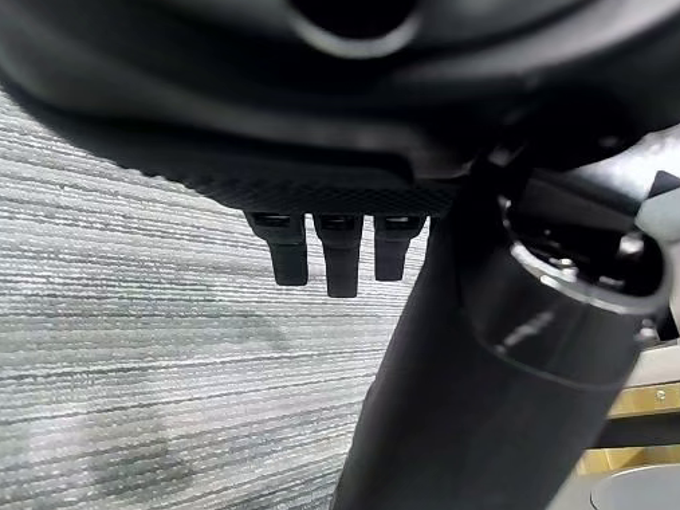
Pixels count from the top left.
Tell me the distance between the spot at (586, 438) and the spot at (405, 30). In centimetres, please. Around 6.0 cm.
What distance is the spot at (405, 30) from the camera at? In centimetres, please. Approximately 4.3 cm.
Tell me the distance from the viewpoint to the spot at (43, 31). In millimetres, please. The camera is 46 mm from the spot at (43, 31).
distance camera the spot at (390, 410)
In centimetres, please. Roughly 6.4 cm from the viewpoint.
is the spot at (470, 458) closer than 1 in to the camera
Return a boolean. false
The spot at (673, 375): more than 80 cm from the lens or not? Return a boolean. false
